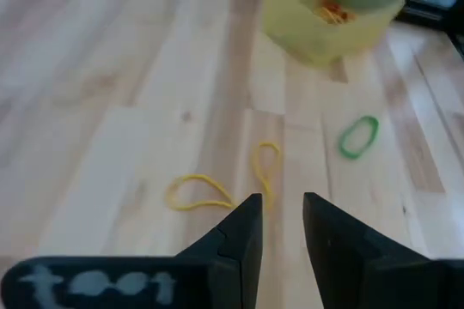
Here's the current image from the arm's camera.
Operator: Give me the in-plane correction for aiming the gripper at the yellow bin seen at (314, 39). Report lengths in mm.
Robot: Right by 55 mm; up by 75 mm
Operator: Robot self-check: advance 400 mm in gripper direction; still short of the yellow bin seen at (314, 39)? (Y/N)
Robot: N
